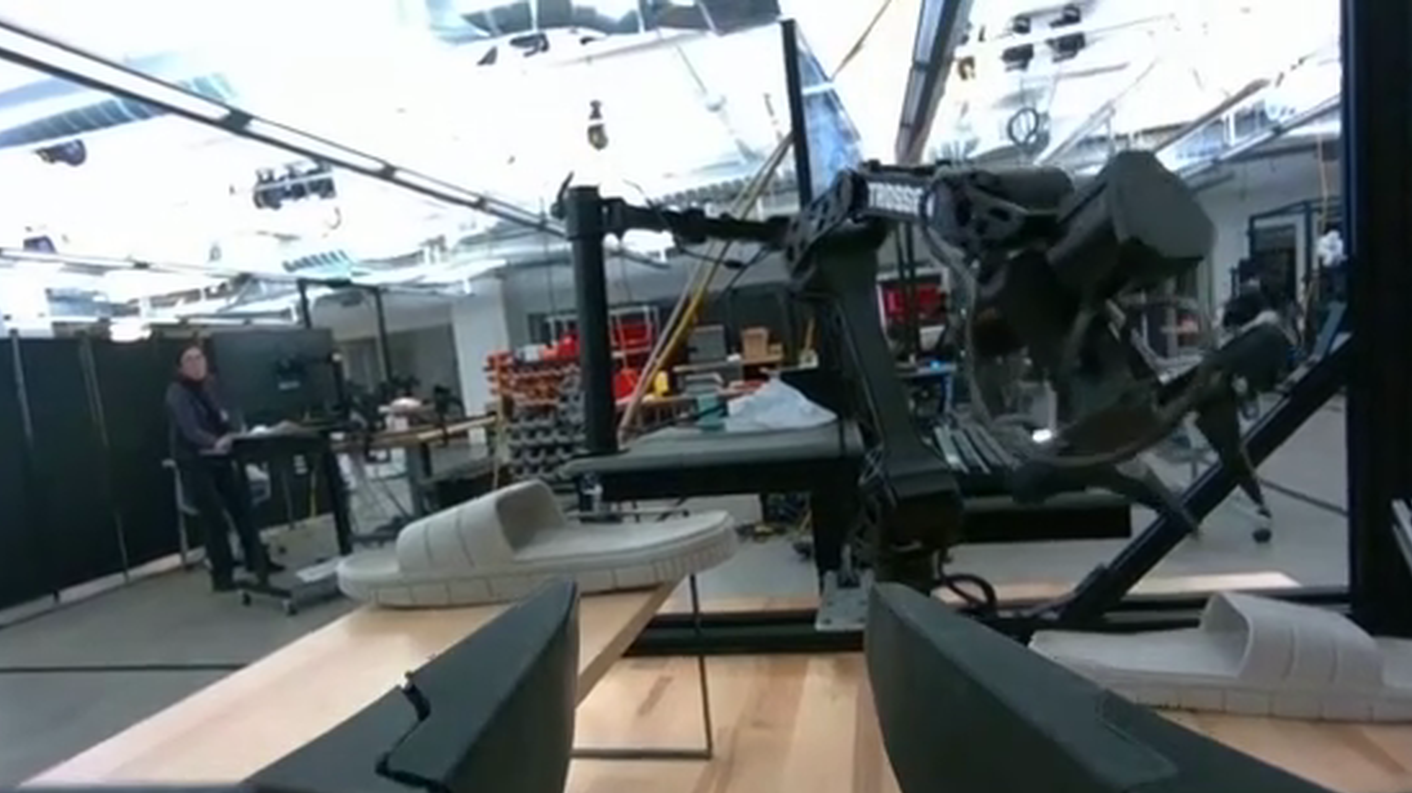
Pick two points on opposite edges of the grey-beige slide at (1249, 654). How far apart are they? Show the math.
Actual span ≈ 9.2 cm
Endpoints: (1245, 711), (1254, 598)
Span in the image = √((1254 - 1245)² + (711 - 598)²) = 113 px
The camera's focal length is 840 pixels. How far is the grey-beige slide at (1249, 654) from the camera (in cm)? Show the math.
Depth = focal length × actual span / span in the image = 840 × 9.2 / 113 = 68.4 cm
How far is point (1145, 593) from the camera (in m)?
0.86
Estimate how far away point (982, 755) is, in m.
0.08
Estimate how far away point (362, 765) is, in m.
0.06
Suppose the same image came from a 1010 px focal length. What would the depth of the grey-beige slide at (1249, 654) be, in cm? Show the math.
Depth = focal length × actual span / span in the image = 1010 × 9.2 / 113 = 82.2 cm
